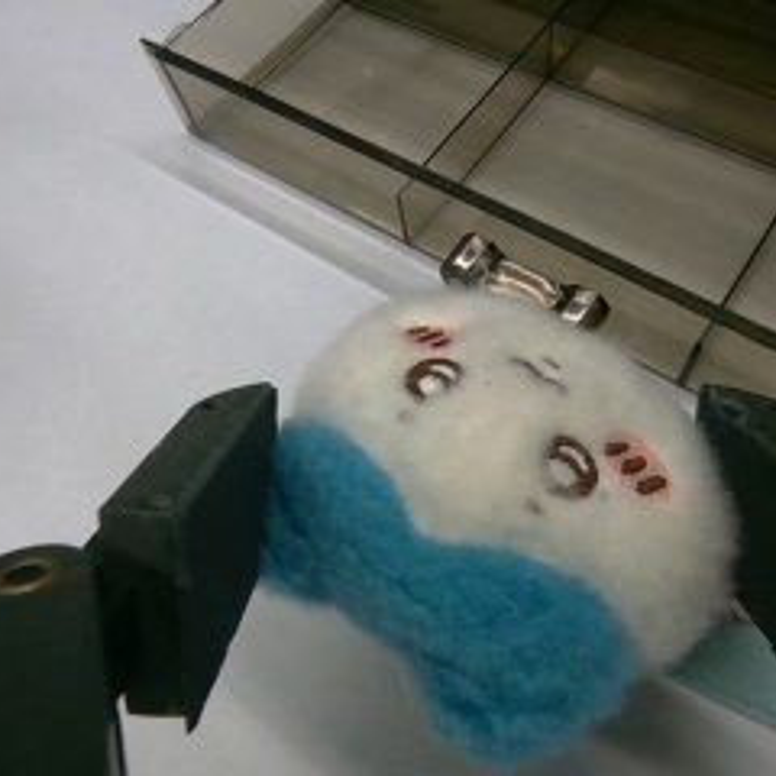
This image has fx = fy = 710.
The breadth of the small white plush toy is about 2.0 inches.
